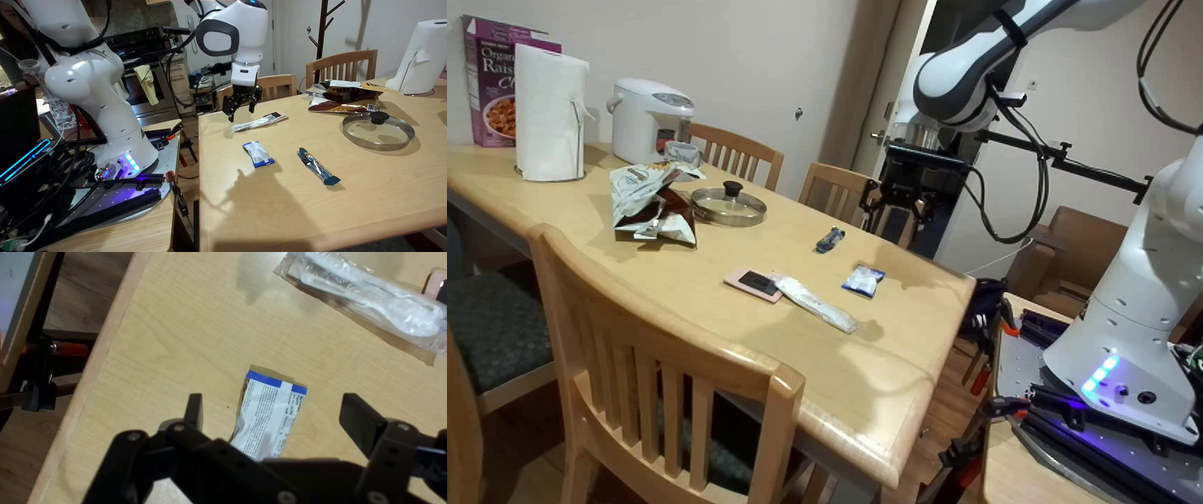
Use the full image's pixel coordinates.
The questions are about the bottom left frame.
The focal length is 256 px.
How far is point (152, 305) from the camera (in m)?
0.305
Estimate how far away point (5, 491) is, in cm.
122.1
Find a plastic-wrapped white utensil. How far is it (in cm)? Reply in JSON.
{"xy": [370, 294], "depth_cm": 27.1}
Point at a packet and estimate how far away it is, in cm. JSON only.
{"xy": [267, 414], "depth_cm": 30.4}
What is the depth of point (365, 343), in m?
0.296
